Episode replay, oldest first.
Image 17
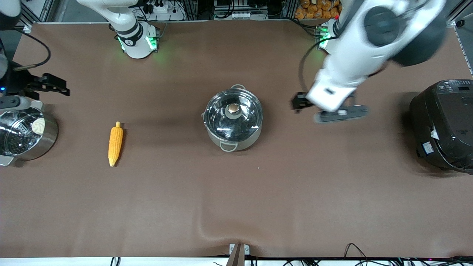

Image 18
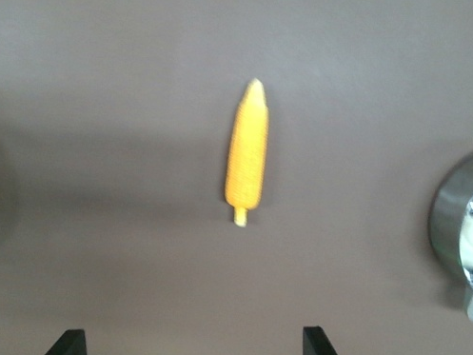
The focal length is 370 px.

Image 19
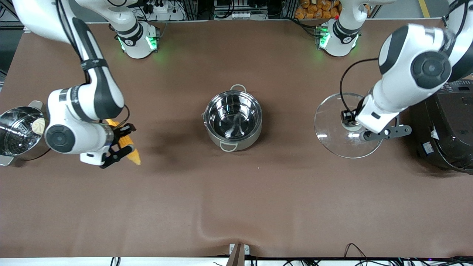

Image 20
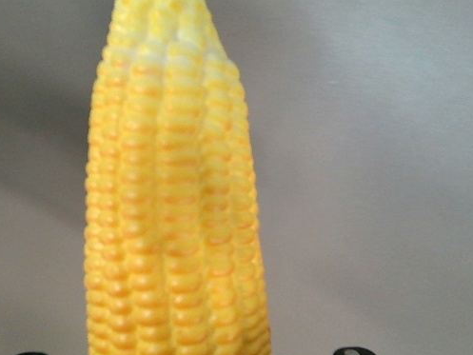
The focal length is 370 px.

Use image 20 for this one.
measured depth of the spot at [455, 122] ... 27.5 centimetres
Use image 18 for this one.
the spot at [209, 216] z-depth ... 57.9 centimetres
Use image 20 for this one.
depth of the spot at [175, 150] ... 9.2 centimetres
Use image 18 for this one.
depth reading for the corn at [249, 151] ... 52.1 centimetres
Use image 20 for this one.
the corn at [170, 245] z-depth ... 8.9 centimetres
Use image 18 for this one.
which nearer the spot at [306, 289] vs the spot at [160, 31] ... the spot at [160, 31]
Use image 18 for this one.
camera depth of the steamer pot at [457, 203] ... 52.0 centimetres
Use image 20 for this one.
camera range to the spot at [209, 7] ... 26.3 centimetres
